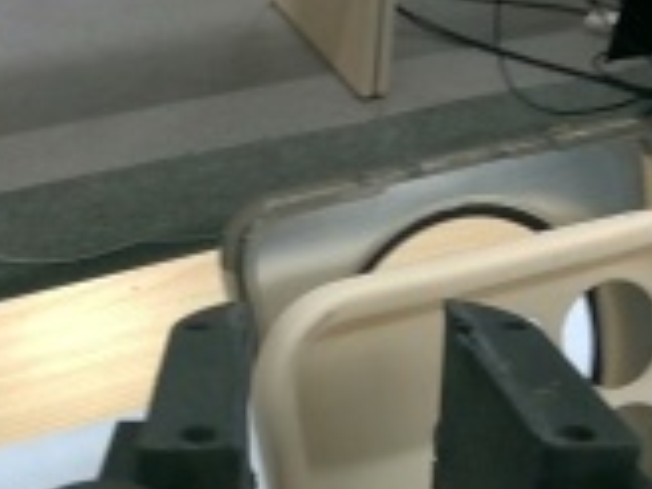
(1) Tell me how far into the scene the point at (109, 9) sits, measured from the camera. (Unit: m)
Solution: about 2.188 m
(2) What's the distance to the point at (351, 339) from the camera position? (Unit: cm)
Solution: about 11.2 cm
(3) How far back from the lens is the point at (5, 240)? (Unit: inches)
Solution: about 57.0 in
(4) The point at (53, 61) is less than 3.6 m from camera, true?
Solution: yes
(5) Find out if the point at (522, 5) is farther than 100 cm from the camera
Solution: yes
